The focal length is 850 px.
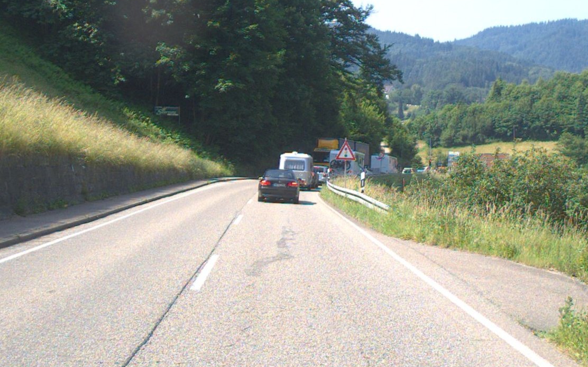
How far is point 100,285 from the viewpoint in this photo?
1064cm

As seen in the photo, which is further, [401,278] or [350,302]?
[401,278]

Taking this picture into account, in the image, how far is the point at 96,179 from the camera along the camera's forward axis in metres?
30.7

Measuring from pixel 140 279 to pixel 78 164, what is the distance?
59.0ft

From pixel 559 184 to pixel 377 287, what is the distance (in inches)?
743

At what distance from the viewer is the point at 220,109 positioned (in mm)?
72035

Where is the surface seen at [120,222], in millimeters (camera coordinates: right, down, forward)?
(-4440, 942, 21892)

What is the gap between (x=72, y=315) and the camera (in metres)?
8.55

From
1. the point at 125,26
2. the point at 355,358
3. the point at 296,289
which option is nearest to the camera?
the point at 355,358

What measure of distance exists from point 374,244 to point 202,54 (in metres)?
57.3

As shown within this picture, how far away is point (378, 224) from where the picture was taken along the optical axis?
69.6 ft

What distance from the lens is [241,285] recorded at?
35.7 feet

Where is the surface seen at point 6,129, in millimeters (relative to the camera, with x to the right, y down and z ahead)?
(-7047, -1263, 20940)

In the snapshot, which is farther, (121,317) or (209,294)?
(209,294)

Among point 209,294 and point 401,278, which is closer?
point 209,294

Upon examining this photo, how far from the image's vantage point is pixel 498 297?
10.4 m

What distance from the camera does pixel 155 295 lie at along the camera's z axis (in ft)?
32.2

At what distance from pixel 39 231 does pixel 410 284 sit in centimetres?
898

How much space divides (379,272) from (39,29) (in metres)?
71.0

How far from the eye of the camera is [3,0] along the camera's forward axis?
77.6 meters

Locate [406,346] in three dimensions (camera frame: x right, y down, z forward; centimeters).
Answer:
(97, 135, 741)

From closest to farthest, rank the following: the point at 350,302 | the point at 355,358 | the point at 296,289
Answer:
1. the point at 355,358
2. the point at 350,302
3. the point at 296,289

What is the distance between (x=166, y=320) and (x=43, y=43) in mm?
70261
